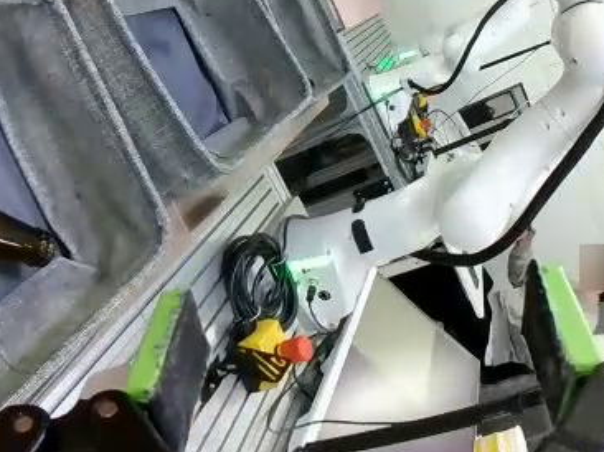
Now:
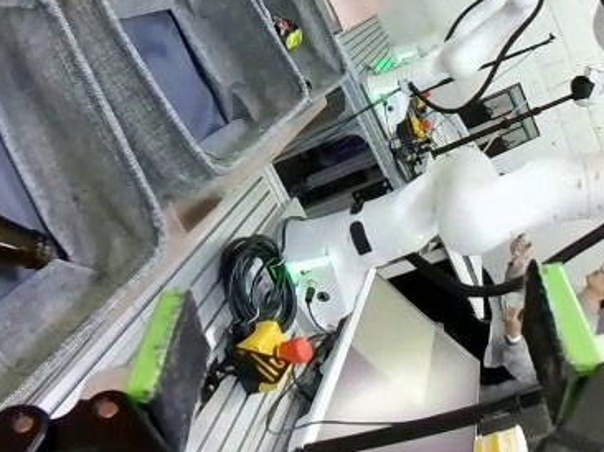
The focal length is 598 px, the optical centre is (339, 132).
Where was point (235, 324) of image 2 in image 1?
[236, 322]
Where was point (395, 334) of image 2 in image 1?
[395, 332]
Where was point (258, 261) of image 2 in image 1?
[259, 259]
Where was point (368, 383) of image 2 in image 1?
[369, 382]
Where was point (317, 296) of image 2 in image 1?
[318, 294]
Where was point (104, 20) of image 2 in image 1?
[109, 17]
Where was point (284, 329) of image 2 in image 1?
[285, 327]
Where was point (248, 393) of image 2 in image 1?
[249, 392]
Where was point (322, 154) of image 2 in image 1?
[323, 152]
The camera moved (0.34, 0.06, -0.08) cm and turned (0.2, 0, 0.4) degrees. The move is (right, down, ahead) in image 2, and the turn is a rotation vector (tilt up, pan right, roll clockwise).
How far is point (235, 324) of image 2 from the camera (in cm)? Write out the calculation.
In image 1: (236, 322)
Lens distortion: too large to triangulate
Depth by eye ≈ 81.5 cm
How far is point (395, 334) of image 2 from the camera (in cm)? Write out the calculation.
In image 1: (395, 332)
Lens distortion: too large to triangulate
Depth by eye ≈ 114.4 cm
